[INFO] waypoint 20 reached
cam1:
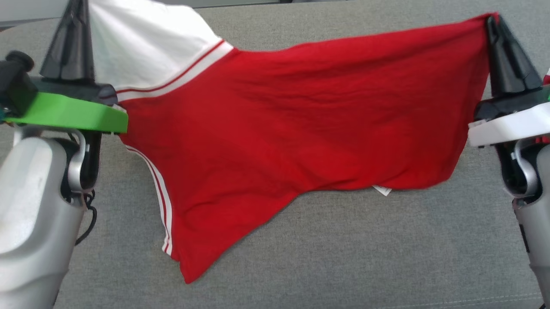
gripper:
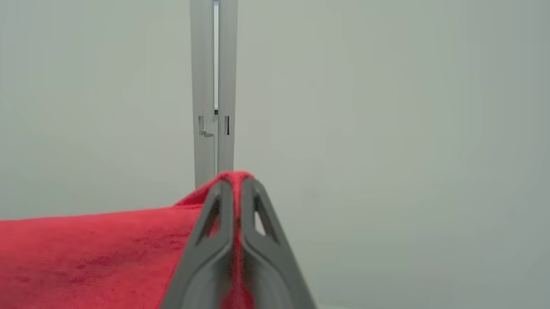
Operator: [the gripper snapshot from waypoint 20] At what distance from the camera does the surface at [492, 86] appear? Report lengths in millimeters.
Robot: 596 millimetres
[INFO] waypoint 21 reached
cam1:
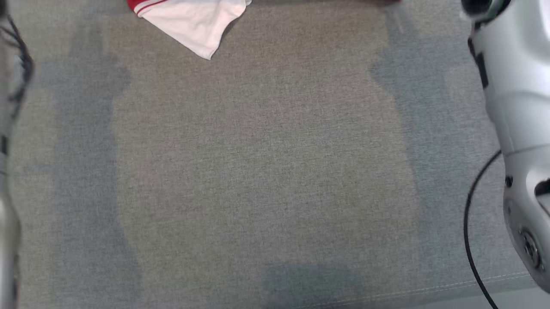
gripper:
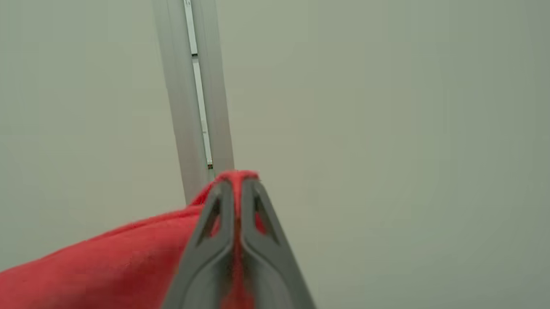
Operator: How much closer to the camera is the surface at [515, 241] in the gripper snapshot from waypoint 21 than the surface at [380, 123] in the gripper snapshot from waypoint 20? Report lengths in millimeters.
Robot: 97 millimetres
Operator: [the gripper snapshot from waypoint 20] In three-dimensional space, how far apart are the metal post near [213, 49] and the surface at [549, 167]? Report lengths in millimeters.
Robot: 573 millimetres
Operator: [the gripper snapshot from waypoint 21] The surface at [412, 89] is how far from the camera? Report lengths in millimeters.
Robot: 476 millimetres
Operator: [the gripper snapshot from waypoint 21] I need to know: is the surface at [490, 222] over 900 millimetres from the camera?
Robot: no
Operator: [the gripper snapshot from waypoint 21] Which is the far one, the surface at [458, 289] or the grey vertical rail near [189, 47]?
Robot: the surface at [458, 289]
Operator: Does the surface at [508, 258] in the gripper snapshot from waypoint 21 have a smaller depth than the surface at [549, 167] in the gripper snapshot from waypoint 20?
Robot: yes
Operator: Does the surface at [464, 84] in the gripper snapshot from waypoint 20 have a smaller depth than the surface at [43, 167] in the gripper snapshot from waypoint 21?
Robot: no
